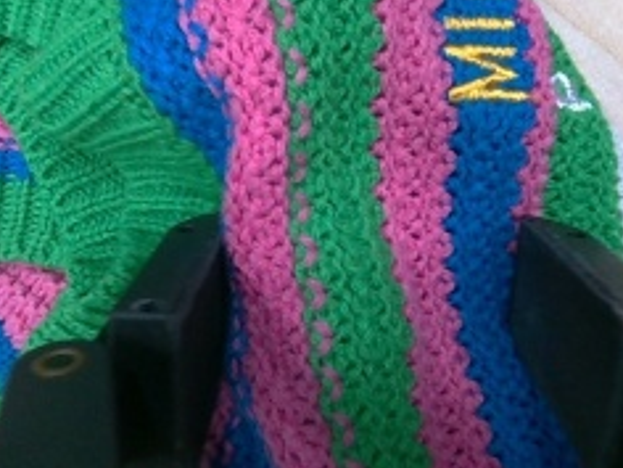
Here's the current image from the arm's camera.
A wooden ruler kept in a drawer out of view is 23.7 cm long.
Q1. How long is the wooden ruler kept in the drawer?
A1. The wooden ruler is 23.7 cm long.

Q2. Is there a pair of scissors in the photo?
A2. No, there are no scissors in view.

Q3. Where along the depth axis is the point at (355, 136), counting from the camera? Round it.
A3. 9 cm

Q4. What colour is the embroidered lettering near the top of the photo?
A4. Yellow

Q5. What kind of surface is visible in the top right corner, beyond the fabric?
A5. A pale, off-white surface

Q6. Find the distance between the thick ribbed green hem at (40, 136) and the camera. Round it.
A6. 9 cm

